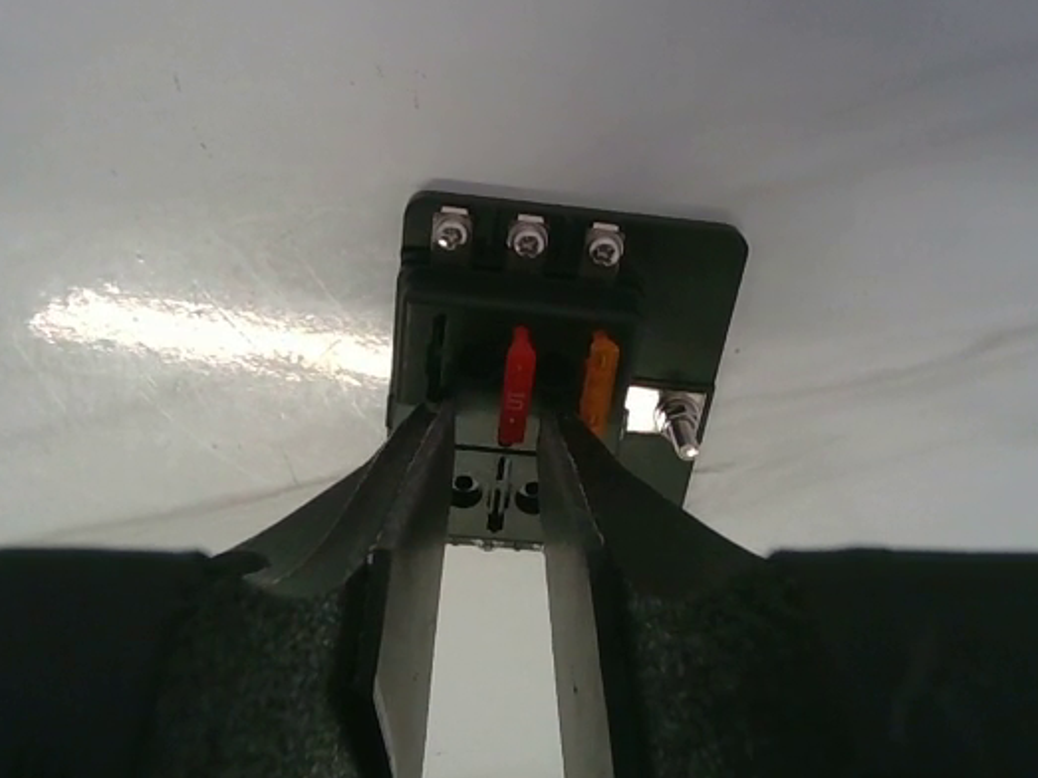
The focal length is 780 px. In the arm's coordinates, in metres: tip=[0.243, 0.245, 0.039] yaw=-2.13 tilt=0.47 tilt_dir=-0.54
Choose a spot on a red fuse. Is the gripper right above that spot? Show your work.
Red fuse: at (519, 364)
Spot straight below the gripper: (482, 403)
Offset right in the picture ≈ 0.008 m
Offset up in the picture ≈ 0.011 m
Picture right, in the arm's axes = (cos(yaw), sin(yaw)) = (cos(-2.13), sin(-2.13)) = (-0.531, -0.848)
Picture up, in the arm's axes = (-sin(yaw), cos(yaw)) = (0.848, -0.531)
Move = offset right × picture right + offset up × picture up = 0.008 × (-0.531, -0.848) + 0.011 × (0.848, -0.531) = (0.005, -0.013) m
Goal = tip + move = (0.243, 0.245) + (0.005, -0.013) = (0.248, 0.232) m
Length of the move = √(0.005² + (-0.013)²) = 0.014 m
Lined up (within 0.02 m)? 0.014 < 0.02, so yes
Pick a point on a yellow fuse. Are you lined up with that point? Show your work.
Yellow fuse: at (604, 354)
Spot straight below the gripper: (482, 403)
Offset right in the picture ≈ 0.024 m
Offset up in the picture ≈ 0.011 m
Picture right, in the arm's axes = (cos(yaw), sin(yaw)) = (cos(-2.13), sin(-2.13)) = (-0.531, -0.848)
Picture up, in the arm's axes = (-sin(yaw), cos(yaw)) = (0.848, -0.531)
Move = offset right × picture right + offset up × picture up = 0.024 × (-0.531, -0.848) + 0.011 × (0.848, -0.531) = (-0.003, -0.026) m
Goal = tip + move = (0.243, 0.245) + (-0.003, -0.026) = (0.240, 0.219) m
Length of the move = √((-0.003)² + (-0.026)²) = 0.026 m
Lined up (within 0.02 m)? 0.026 ≥ 0.02, so no
